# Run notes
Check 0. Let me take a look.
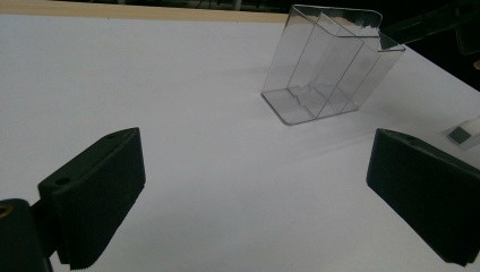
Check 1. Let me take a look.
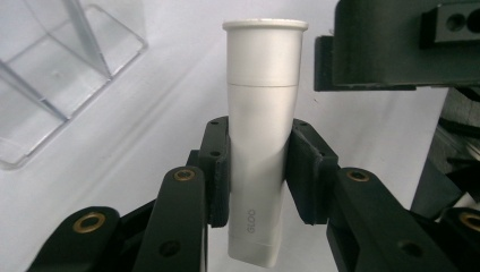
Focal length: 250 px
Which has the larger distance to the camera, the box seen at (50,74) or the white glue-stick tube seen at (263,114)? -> box
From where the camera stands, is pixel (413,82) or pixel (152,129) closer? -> pixel (413,82)
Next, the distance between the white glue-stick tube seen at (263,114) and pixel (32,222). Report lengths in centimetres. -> 15.5
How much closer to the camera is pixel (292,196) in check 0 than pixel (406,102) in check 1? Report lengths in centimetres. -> 4.6
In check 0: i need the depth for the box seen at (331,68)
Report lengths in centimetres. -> 23.0
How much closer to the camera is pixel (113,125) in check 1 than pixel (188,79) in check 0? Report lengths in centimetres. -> 11.0
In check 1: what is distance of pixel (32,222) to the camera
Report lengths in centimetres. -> 14.4
